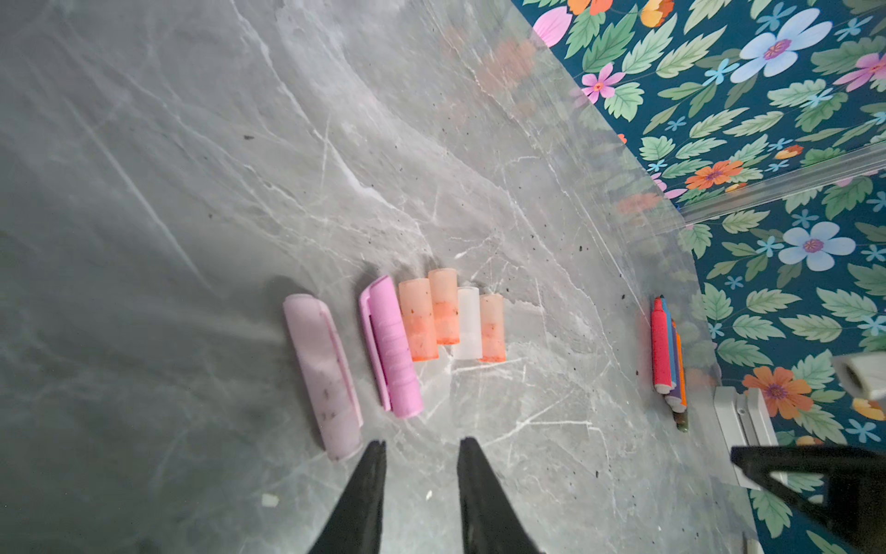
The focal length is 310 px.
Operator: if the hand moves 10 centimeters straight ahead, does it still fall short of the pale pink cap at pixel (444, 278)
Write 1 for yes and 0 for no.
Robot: 0
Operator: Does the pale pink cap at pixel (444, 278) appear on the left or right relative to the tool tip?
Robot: Right, no doubt.
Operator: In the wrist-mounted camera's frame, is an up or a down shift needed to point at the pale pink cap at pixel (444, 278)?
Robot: Should be up.
